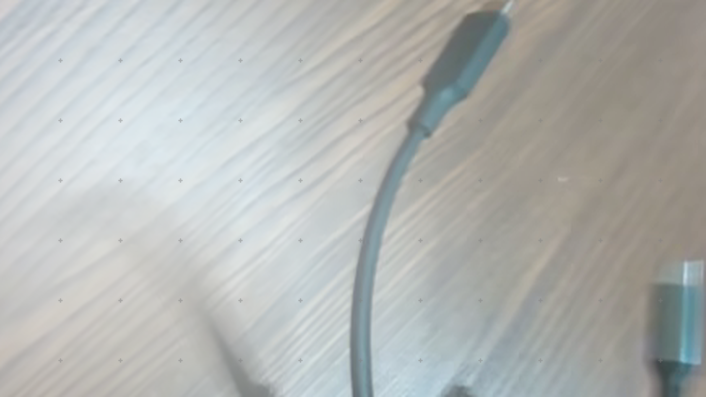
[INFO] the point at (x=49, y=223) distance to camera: 22.2 centimetres
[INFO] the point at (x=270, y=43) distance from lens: 25.6 centimetres
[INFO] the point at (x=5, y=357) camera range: 21.3 centimetres
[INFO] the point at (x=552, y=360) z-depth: 29.7 centimetres
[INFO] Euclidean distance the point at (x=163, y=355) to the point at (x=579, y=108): 26.3 centimetres
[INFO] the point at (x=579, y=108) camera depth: 31.3 centimetres
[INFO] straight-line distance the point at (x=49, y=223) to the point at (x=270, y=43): 12.6 centimetres
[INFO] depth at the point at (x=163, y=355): 23.2 centimetres
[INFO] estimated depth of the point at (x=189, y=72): 24.3 centimetres
